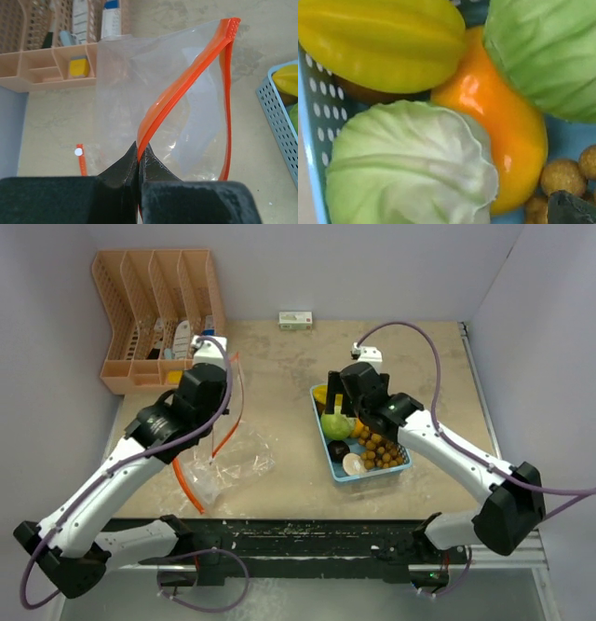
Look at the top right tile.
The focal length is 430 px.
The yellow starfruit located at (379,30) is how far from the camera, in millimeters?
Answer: About 224 millimeters
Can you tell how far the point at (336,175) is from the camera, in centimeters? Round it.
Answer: About 21 centimeters
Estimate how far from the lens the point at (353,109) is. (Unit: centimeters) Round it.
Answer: About 31 centimeters
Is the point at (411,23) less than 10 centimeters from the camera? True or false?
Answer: False
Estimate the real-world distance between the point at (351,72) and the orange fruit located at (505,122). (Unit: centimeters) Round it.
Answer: About 9 centimeters
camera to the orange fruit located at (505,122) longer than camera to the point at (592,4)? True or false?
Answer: True
